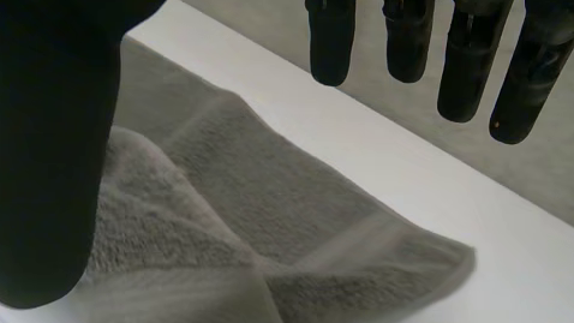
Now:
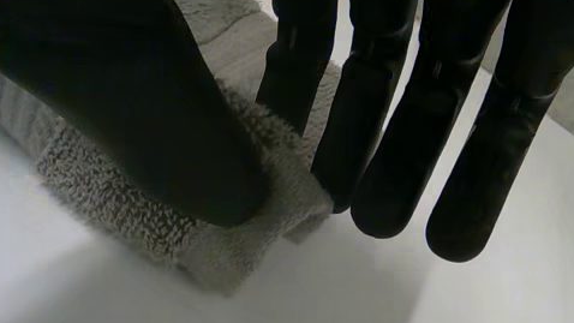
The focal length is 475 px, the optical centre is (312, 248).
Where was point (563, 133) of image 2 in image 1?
out of view
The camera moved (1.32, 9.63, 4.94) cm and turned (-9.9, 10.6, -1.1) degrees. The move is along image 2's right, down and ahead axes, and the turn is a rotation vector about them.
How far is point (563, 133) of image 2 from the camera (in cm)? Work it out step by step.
Match in image 1: out of view, so can't triangulate
Depth by eye: about 52.6 cm
